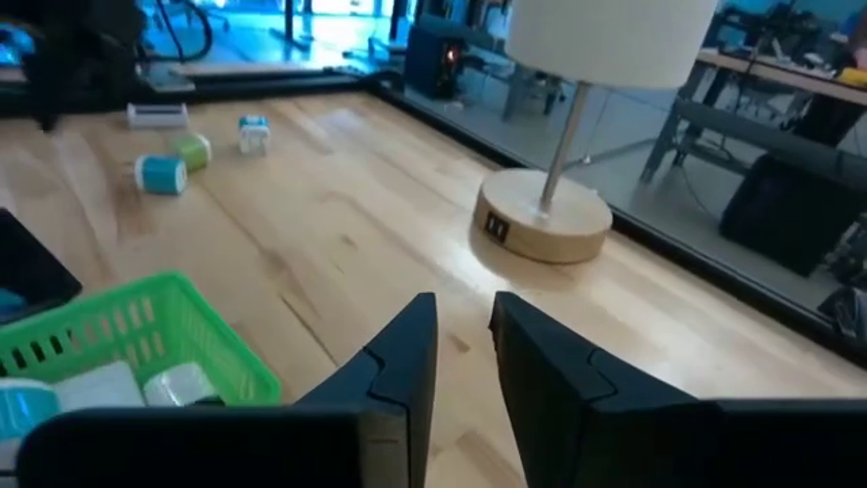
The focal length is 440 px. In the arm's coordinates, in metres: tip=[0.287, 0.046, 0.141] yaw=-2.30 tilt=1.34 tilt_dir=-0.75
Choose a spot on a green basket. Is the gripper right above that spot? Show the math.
Green basket: pixel (149, 324)
Going straight down, the gripper lands: below the picture
Error right in the picture ~ -0.159 m
Error up in the picture ~ 0.099 m
Picture right, in the arm's axes = (cos(yaw), sin(yaw)) = (cos(-2.30), sin(-2.30)) = (-0.666, -0.746)
Picture up, in the arm's axes = (-sin(yaw), cos(yaw)) = (0.746, -0.666)
Move = error right * picture right + error up * picture up = -0.159 * (-0.666, -0.746) + 0.099 * (0.746, -0.666) = (0.180, 0.053) m
New position = tip + move = (0.287, 0.046) + (0.180, 0.053) = (0.467, 0.099) m
Length of the move = sqrt(0.180**2 + 0.053**2) = 0.188 m
Lined up (within 0.02 m)? 0.188 >= 0.02, so no
